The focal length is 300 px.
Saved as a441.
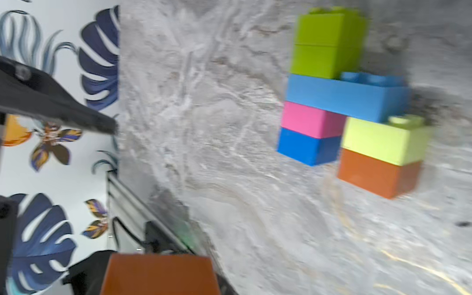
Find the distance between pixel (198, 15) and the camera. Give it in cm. It's roughly 33.9 centimetres from the lens.
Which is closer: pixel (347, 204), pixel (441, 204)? Pixel (441, 204) is closer.
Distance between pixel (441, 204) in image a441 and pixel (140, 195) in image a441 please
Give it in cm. About 40.5 centimetres apart.
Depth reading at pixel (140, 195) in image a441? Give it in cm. 49.5 centimetres from the camera.
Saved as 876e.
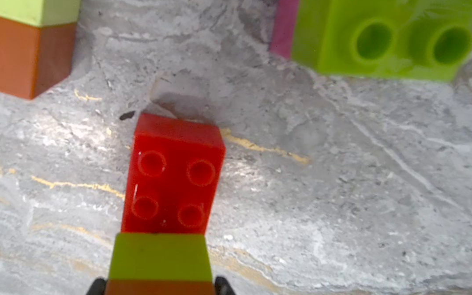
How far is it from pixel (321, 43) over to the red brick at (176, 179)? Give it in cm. Approximately 5.5 centimetres.
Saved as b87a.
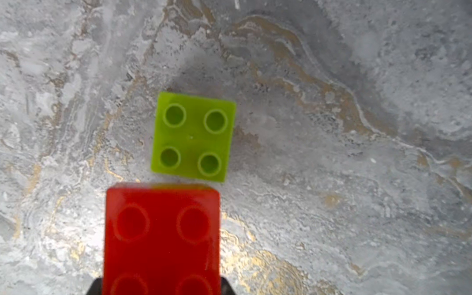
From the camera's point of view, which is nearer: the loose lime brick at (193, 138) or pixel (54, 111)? The loose lime brick at (193, 138) is the nearer one.
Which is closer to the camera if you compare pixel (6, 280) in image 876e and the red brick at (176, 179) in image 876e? The red brick at (176, 179) in image 876e sits closer.
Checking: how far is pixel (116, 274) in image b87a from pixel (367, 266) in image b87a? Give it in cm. It comes to 15.0 centimetres.
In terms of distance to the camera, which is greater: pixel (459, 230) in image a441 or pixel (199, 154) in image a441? Pixel (199, 154) in image a441 lies farther out.
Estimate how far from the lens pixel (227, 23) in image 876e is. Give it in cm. The camera is 10.1 centimetres from pixel (227, 23) in image 876e.
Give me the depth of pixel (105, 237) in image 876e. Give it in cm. Depth: 12.4 centimetres.
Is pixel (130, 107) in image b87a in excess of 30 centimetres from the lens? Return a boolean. False
